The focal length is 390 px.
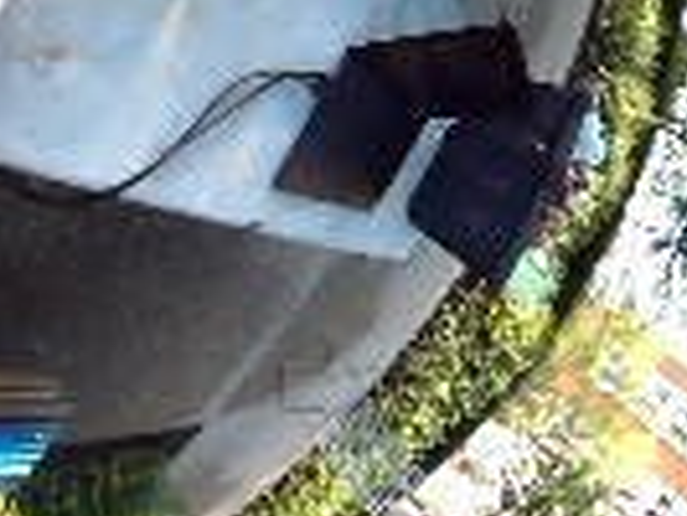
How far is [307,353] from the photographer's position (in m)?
2.522

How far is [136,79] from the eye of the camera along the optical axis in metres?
0.332

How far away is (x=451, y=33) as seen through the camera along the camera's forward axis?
456mm

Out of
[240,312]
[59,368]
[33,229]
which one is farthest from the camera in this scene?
[240,312]

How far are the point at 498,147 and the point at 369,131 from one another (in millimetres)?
370

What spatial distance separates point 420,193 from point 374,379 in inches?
142.55

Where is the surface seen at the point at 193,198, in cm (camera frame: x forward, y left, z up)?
(50.3, 20.0, 7.5)

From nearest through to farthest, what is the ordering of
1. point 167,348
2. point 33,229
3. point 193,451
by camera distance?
1. point 33,229
2. point 167,348
3. point 193,451

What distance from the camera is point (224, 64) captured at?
1.314ft

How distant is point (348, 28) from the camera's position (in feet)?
1.704

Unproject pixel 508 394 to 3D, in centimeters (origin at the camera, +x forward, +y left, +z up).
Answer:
(504.4, -214.5, -178.3)

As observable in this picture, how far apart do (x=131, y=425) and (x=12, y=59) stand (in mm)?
1915

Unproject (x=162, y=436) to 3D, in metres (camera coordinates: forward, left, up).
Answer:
(1.977, 0.885, -1.029)

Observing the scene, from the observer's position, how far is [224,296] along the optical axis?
1548 mm

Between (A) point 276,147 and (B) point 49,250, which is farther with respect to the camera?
(B) point 49,250

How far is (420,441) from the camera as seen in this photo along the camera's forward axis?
466.5 cm

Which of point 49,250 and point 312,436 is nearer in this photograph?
point 49,250

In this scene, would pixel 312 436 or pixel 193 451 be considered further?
pixel 312 436

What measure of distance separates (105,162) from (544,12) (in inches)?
132.61

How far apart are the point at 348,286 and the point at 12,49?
2.165 m

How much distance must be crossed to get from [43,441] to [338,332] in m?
2.401

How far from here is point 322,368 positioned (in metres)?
2.932

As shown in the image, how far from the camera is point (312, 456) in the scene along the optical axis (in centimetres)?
456.7
